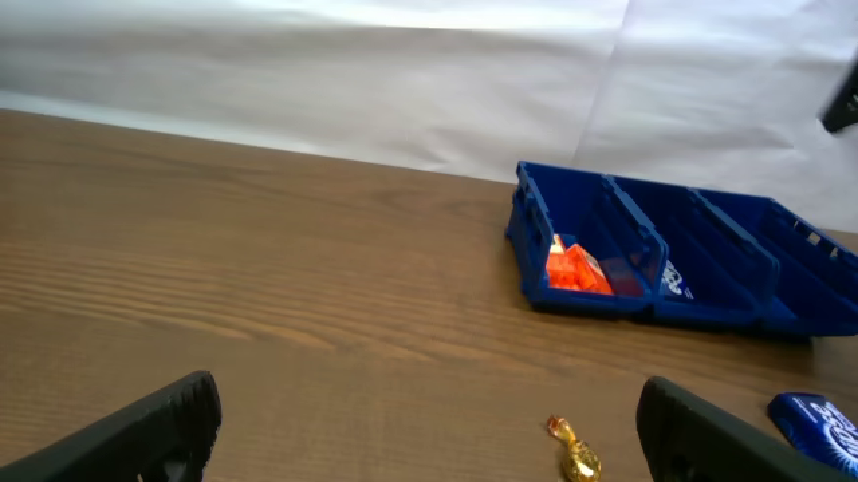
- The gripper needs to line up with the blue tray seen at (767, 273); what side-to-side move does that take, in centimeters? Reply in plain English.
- To line the gripper up with the blue tray seen at (767, 273), it needs to move 27.5 centimeters right.
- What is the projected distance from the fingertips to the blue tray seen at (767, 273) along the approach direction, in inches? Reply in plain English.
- The remaining forward travel before the fingers are even with the blue tray seen at (767, 273) is 10.2 inches.
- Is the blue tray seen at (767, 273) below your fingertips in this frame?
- No.
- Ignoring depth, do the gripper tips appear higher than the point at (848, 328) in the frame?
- No.
